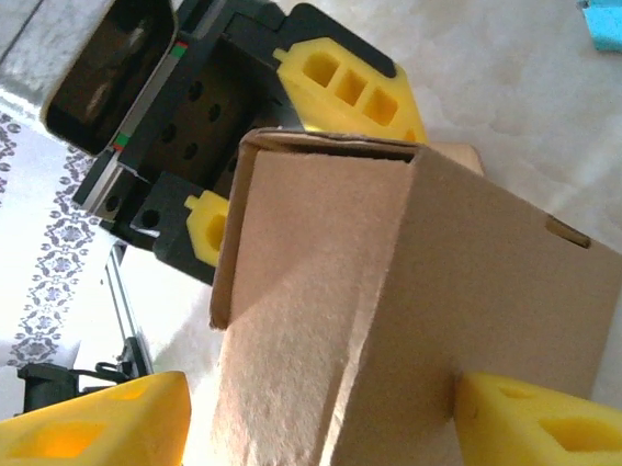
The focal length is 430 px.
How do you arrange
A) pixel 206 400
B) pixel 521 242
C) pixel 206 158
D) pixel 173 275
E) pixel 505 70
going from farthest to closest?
pixel 173 275 → pixel 206 400 → pixel 505 70 → pixel 206 158 → pixel 521 242

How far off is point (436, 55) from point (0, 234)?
0.67 metres

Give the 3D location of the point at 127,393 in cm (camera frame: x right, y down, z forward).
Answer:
(-3.4, 3.0, 8.0)

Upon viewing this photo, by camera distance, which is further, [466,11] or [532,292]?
[466,11]

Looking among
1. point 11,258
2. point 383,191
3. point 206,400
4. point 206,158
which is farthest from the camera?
point 11,258

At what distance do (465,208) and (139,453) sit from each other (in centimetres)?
7.0

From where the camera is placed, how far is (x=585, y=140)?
189 millimetres

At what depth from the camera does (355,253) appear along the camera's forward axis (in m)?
0.07

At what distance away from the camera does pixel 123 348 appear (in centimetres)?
59.2

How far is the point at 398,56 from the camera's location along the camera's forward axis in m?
0.29

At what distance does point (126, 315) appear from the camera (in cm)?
62.3

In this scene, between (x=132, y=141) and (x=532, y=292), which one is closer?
(x=532, y=292)

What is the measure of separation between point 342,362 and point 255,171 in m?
0.06

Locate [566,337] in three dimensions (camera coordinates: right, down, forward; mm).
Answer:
(83, 34, 138)

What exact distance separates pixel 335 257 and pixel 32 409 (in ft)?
1.54

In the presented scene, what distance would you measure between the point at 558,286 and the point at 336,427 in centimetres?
8.6

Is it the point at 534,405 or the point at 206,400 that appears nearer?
the point at 534,405

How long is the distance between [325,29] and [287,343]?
10.3 centimetres

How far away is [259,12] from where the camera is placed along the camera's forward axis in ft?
0.45

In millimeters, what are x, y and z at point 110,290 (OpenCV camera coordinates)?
(-330, 94, 714)

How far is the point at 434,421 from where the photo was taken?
0.305 ft

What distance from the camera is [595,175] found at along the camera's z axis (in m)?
0.18

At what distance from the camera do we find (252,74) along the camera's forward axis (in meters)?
0.15
